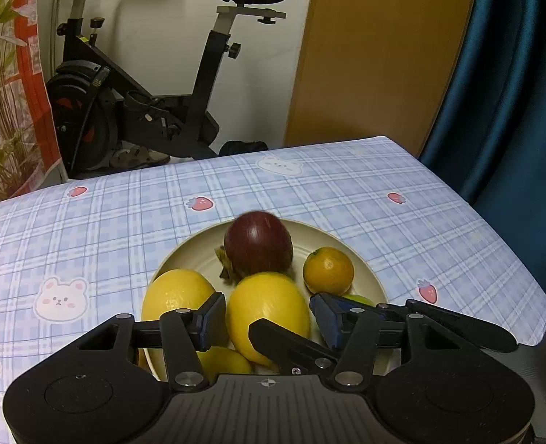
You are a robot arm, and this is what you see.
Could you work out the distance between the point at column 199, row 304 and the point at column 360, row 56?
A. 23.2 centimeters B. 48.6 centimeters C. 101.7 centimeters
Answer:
B.
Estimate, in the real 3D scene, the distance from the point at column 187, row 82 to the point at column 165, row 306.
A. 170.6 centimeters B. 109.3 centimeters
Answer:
B.
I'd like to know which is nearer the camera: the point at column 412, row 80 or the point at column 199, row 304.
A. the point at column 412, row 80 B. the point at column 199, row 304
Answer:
B.
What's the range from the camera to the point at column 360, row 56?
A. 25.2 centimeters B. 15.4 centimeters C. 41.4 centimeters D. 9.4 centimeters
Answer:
C.
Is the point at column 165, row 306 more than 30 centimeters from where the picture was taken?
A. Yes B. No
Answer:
B.
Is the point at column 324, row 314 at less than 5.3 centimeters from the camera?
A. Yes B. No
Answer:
B.
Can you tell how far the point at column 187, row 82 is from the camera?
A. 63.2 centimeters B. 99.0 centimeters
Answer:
B.
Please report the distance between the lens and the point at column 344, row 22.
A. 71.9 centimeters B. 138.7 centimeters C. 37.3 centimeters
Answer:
C.
